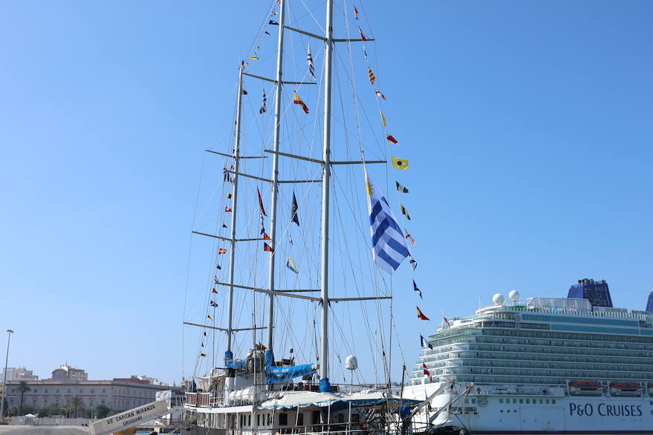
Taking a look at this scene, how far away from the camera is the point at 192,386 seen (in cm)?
5520

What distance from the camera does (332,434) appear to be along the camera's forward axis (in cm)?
2826

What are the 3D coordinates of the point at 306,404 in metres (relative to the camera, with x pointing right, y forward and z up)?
(-0.79, 29.26, -7.37)

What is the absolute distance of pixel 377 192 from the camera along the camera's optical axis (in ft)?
105

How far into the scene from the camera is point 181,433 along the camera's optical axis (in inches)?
2226

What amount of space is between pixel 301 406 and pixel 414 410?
175 inches

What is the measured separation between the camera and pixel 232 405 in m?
37.8

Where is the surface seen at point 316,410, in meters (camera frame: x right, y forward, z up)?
(-0.43, 30.61, -7.92)

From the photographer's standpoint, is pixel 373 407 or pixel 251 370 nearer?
pixel 373 407

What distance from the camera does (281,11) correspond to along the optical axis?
4742cm

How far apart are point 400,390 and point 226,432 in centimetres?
1191

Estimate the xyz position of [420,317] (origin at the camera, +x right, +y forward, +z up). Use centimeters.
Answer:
(397, 3151, -424)

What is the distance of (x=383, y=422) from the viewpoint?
28.2m

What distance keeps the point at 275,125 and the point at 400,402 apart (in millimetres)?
24442

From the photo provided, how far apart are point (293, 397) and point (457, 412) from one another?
938cm

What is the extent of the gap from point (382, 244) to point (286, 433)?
8830 mm

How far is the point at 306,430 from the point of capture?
30.1 metres

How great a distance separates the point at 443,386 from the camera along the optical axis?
35964mm

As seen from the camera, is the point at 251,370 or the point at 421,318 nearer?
the point at 421,318

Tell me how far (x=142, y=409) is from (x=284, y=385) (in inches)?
713
